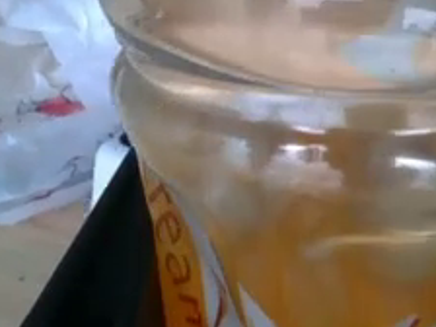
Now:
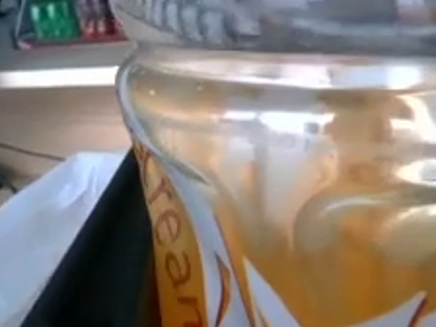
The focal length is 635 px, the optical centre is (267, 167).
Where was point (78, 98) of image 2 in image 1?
out of view
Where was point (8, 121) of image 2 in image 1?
out of view
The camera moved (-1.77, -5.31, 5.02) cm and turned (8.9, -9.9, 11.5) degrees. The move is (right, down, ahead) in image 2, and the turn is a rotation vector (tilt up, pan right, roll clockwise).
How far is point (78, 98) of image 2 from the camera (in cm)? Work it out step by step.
In image 1: out of view, so can't triangulate
Depth by eye ≈ 84.0 cm
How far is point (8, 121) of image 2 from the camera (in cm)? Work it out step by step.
In image 1: out of view, so can't triangulate
Depth by eye ≈ 92.1 cm
